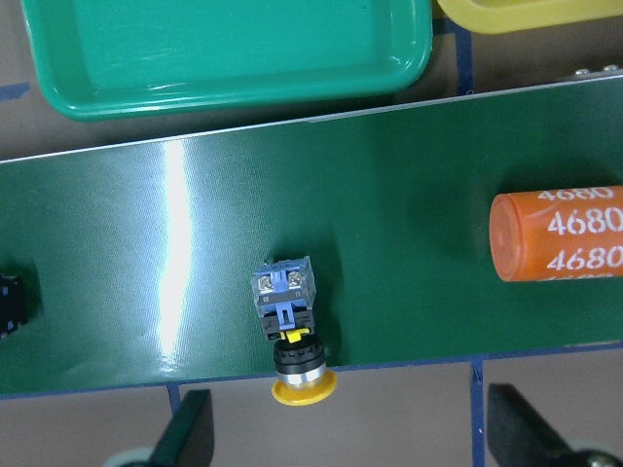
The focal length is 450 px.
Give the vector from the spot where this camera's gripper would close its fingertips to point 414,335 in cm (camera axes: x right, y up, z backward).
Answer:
(4.8, -0.2, -10.9)

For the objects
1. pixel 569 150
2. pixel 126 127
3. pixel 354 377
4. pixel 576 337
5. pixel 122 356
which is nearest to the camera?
pixel 569 150

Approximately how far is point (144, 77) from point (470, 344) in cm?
27.4

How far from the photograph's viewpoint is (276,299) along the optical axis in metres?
0.240

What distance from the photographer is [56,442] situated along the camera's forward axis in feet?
1.285

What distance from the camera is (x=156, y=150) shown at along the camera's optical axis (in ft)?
0.836

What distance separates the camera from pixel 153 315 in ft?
0.913

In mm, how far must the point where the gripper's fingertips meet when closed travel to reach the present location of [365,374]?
206

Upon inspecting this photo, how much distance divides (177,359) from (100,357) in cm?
5.0

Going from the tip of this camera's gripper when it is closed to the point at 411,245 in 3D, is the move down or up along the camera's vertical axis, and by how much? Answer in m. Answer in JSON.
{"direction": "up", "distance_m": 0.052}

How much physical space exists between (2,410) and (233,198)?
306mm

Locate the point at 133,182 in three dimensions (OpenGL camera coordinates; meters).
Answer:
(-0.103, 0.030, -0.260)

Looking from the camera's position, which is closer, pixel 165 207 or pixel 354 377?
pixel 165 207

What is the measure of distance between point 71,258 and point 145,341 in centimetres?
6.7

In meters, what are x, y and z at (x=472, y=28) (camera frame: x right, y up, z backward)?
(0.093, 0.121, -0.263)

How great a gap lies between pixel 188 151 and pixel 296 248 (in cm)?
8.2

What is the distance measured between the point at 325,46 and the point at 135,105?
0.129 meters

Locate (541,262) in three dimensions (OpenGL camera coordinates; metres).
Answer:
(0.103, -0.012, -0.204)

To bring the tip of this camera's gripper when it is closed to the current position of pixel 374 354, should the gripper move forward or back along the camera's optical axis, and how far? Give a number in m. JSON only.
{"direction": "forward", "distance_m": 0.113}

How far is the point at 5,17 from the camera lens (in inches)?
11.99

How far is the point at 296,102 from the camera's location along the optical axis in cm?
28.8

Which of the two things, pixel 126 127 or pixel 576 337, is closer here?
pixel 576 337

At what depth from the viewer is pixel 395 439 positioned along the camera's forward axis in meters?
0.370

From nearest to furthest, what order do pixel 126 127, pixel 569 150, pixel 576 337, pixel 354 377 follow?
pixel 569 150 < pixel 576 337 < pixel 126 127 < pixel 354 377

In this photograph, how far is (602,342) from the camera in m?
0.262

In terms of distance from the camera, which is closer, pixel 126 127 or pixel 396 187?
pixel 396 187

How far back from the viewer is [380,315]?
0.268 m
